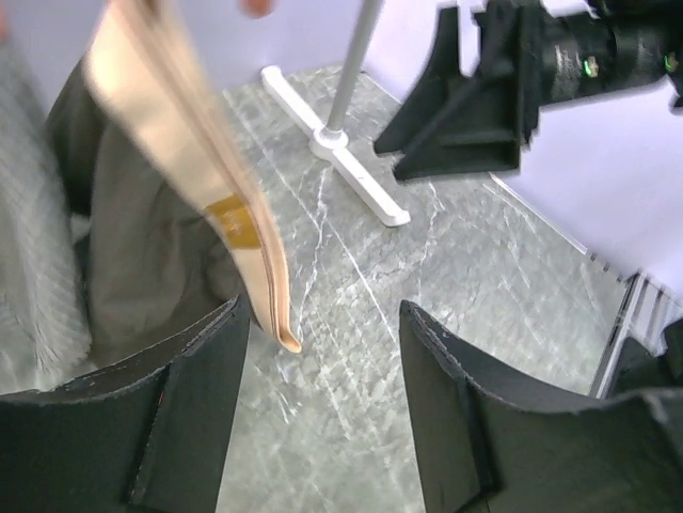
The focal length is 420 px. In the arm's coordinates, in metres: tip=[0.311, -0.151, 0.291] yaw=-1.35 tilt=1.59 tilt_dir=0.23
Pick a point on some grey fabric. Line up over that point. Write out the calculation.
Grey fabric: at (44, 326)
Spot straight below the gripper: (233, 482)
Offset right in the picture ≈ -0.138 m
Offset up in the picture ≈ 0.046 m
Picture right, in the arm's axes = (cos(yaw), sin(yaw)) = (cos(-1.35), sin(-1.35)) = (0.219, -0.976)
Picture up, in the arm's axes = (-sin(yaw), cos(yaw)) = (0.976, 0.219)
Move = offset right × picture right + offset up × picture up = -0.138 × (0.219, -0.976) + 0.046 × (0.976, 0.219) = (0.015, 0.145) m
Goal = tip + move = (0.311, -0.151) + (0.015, 0.145) = (0.326, -0.006) m
Length of the move = √(0.015² + 0.145²) = 0.146 m
Lined up before moving (within 0.02 m)? 0.146 ≥ 0.02, so no
